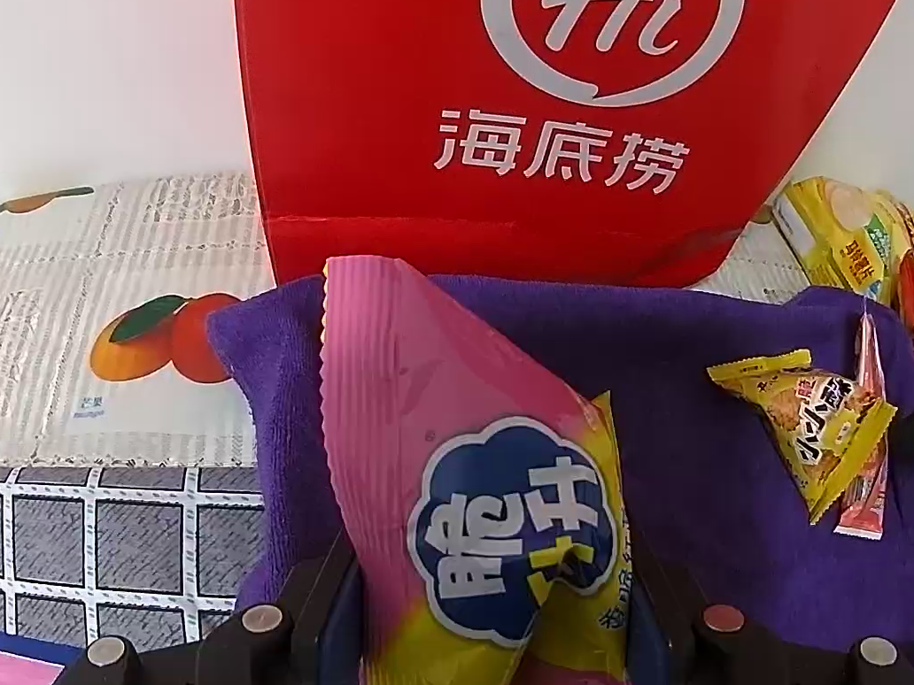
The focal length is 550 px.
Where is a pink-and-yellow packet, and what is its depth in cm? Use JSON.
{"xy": [476, 478], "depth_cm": 8.4}
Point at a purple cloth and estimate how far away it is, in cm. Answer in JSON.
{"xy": [708, 489], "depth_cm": 22.0}
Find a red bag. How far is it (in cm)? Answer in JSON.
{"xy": [550, 19], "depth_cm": 13.6}
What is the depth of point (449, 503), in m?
0.08
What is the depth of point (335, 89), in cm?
15.1
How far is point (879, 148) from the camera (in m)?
0.34
